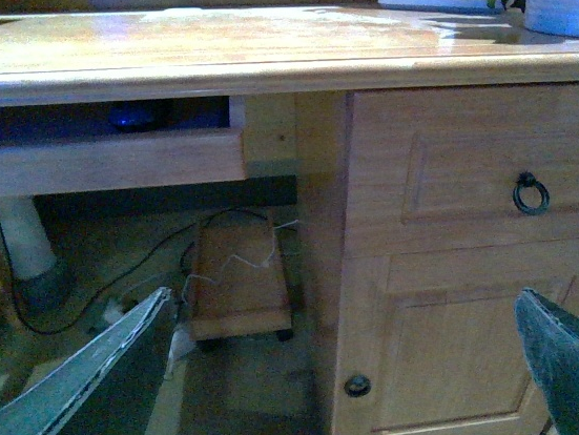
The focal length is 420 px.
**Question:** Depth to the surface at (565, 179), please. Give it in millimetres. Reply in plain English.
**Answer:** The surface at (565, 179) is at a depth of 457 millimetres.

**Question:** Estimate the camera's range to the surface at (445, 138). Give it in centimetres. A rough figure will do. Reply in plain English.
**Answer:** The distance between the lens and the surface at (445, 138) is 41 centimetres.

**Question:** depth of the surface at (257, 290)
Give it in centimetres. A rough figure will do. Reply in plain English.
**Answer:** Measured from the camera, the surface at (257, 290) is 114 centimetres away.

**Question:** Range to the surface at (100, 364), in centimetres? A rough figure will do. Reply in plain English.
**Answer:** Seen from the camera, the surface at (100, 364) lies at a depth of 7 centimetres.

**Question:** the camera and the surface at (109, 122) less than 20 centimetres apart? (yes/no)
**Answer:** No

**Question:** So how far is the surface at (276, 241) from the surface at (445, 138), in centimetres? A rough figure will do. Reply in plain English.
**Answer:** A straight line from the surface at (276, 241) to the surface at (445, 138) would be 95 centimetres long.

